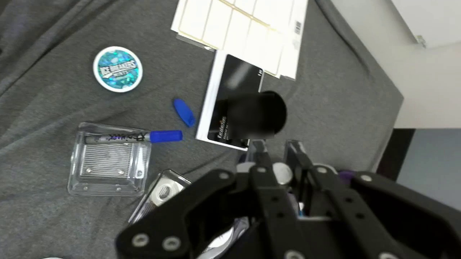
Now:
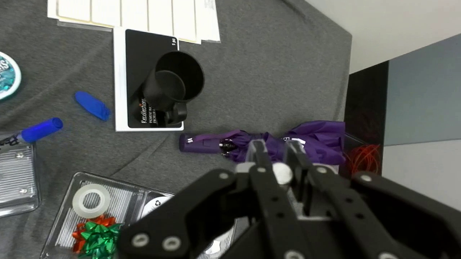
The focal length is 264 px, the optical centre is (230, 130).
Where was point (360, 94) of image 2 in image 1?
hidden
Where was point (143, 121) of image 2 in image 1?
[219, 135]
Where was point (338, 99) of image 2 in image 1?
[376, 153]
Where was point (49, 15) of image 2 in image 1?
[172, 27]
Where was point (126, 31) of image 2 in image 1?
[227, 55]
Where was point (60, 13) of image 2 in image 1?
[181, 28]
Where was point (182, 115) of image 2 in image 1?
hidden
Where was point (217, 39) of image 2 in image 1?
[293, 77]
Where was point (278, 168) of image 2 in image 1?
on the gripper
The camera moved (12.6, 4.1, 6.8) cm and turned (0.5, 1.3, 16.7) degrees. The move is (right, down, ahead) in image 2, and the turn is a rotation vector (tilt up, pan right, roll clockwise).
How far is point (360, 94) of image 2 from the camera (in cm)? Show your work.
In image 1: hidden, so can't triangulate
Estimated depth ~ 187.0 cm
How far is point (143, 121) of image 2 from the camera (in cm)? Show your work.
In image 1: (219, 135)
Lens distortion: small
Corrected for the turn = (219, 135) rotated by (-0.5, -1.3, -16.7) degrees = (215, 141)
Shift in x = 215 - 143 = 72 px
Pixels from centre = 215 - 230 = -15 px
Depth = (focal length * move right - pixels from centre * move ahead) / shift = (264 * 12.6 - (-15) * 6.8) / 72 = (3326.4 - (-102)) / 72 = 3428.4 / 72 = 47.6 cm
